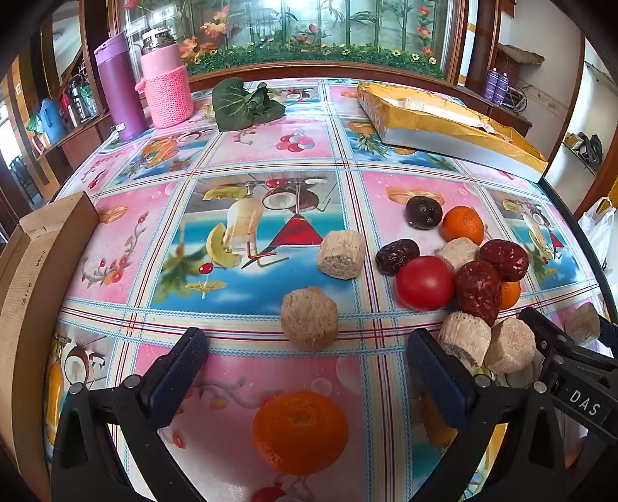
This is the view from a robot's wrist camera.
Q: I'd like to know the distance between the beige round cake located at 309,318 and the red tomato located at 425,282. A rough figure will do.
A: 59 millimeters
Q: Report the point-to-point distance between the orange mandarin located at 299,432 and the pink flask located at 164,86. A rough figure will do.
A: 434 millimeters
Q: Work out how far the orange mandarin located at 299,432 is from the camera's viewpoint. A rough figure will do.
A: 65 millimeters
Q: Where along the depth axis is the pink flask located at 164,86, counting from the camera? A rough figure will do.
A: 244 millimeters
